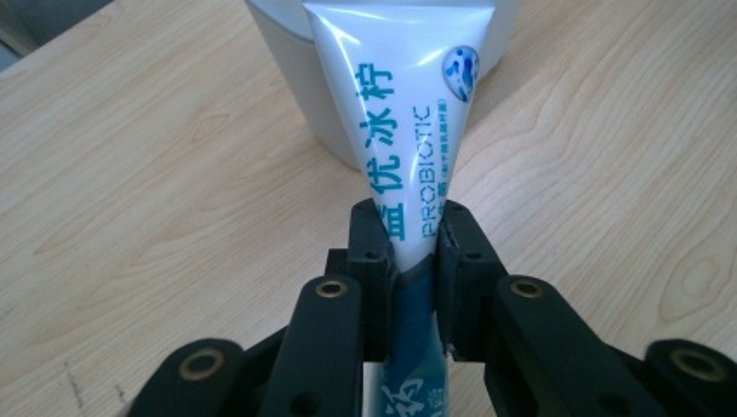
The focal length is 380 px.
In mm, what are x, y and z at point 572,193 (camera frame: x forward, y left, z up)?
(222, -120, 9)

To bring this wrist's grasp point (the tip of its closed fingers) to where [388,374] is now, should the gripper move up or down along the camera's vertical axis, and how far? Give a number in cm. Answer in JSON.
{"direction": "down", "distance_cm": 3.4}

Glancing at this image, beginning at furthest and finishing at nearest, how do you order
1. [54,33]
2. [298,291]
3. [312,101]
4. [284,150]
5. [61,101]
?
1. [54,33]
2. [61,101]
3. [284,150]
4. [298,291]
5. [312,101]

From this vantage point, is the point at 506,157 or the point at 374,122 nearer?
the point at 374,122

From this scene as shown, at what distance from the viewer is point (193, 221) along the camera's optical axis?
0.797 ft

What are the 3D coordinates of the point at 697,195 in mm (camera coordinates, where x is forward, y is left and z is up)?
(213, -187, 8)

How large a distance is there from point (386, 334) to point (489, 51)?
0.209 meters

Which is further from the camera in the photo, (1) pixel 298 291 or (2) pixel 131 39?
(2) pixel 131 39

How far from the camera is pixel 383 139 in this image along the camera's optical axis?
3.38 inches

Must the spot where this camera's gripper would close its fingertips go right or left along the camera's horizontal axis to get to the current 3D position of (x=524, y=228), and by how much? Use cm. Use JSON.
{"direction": "right", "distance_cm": 8.0}

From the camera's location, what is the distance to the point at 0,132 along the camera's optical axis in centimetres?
29.2

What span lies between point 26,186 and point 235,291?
0.609 ft

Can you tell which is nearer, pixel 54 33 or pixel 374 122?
pixel 374 122

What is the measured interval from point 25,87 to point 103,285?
20.3cm

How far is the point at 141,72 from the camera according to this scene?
0.300 m

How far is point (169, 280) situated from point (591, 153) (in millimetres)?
270

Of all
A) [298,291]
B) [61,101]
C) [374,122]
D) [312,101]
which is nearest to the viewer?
[374,122]

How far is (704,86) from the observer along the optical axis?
0.238 m

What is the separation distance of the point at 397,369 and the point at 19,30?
5.314 feet

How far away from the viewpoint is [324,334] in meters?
0.060

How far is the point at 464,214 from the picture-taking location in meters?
0.096

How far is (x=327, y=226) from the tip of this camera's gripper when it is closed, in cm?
12.3

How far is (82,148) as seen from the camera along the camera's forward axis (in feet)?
0.910

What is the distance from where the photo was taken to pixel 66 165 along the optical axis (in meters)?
0.272

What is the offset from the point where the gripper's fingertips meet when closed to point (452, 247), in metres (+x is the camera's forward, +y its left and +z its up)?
(-0.031, -0.009, -0.001)

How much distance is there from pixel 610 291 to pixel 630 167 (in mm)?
78

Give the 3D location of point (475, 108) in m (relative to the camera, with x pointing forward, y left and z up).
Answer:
(0.251, -0.071, 0.067)
